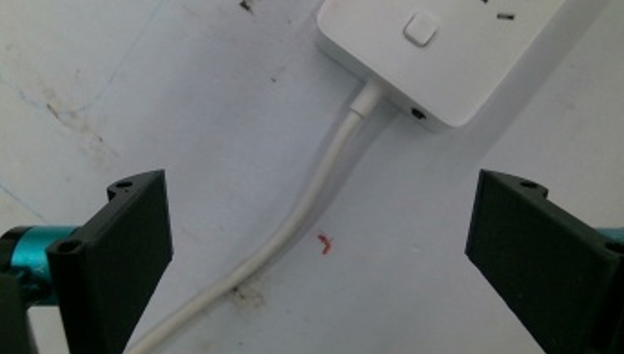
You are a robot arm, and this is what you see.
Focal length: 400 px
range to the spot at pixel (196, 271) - 21.8 centimeters.
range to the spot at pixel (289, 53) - 21.2 centimeters.
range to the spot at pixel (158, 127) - 21.5 centimeters.
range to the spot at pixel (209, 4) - 21.2 centimeters.
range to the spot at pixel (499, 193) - 10.0 centimeters.
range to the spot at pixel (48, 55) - 21.5 centimeters.
